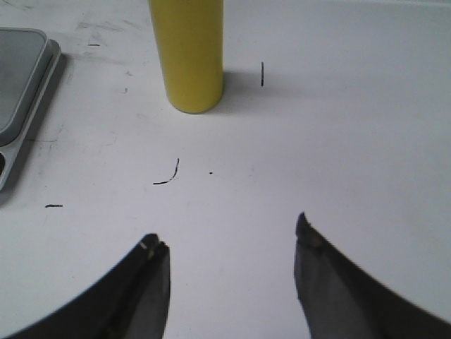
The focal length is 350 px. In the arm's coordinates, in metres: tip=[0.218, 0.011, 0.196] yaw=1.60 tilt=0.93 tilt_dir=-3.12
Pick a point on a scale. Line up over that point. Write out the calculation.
Scale: at (29, 54)
Where the gripper would land: (230, 330)
Gap right in the picture ≈ -0.207 m
Gap up in the picture ≈ 0.259 m
Picture right, in the arm's axes = (cos(yaw), sin(yaw)) = (cos(1.60), sin(1.60)) = (-0.029, 1.000)
Picture up, in the arm's axes = (-sin(yaw), cos(yaw)) = (-1.000, -0.029)
Move = gap right × picture right + gap up × picture up = -0.207 × (-0.029, 1.000) + 0.259 × (-1.000, -0.029) = (-0.253, -0.215) m
Goal = tip + move = (0.218, 0.011) + (-0.253, -0.215) = (-0.035, -0.204) m
Length of the move = √((-0.253)² + (-0.215)²) = 0.332 m
Lined up before the move (within 0.02 m)? 0.332 ≥ 0.02, so no
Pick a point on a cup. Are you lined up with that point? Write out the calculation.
Cup: at (187, 25)
Where the gripper would land: (230, 330)
Gap right in the picture ≈ -0.031 m
Gap up in the picture ≈ 0.205 m
Picture right, in the arm's axes = (cos(yaw), sin(yaw)) = (cos(1.60), sin(1.60)) = (-0.029, 1.000)
Picture up, in the arm's axes = (-sin(yaw), cos(yaw)) = (-1.000, -0.029)
Move = gap right × picture right + gap up × picture up = -0.031 × (-0.029, 1.000) + 0.205 × (-1.000, -0.029) = (-0.204, -0.037) m
Goal = tip + move = (0.218, 0.011) + (-0.204, -0.037) = (0.014, -0.026) m
Length of the move = √((-0.204)² + (-0.037)²) = 0.207 m
Lined up (within 0.02 m)? 0.207 ≥ 0.02, so no
